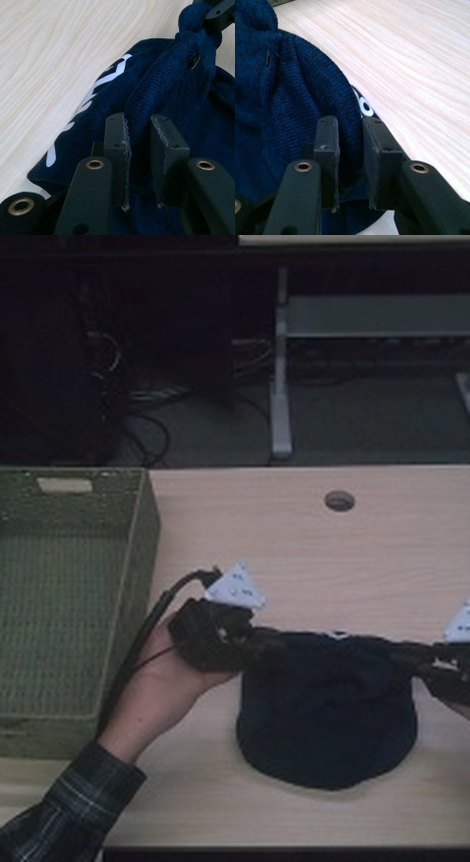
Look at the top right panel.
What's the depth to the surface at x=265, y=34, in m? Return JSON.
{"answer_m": 0.103}

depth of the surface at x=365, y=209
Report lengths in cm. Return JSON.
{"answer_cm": 17.1}

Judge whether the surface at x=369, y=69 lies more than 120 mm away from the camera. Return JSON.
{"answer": true}

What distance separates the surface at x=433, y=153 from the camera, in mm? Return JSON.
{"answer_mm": 217}

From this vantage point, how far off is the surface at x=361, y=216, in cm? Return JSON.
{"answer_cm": 16.8}

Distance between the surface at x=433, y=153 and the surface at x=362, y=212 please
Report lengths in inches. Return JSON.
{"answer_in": 3.7}

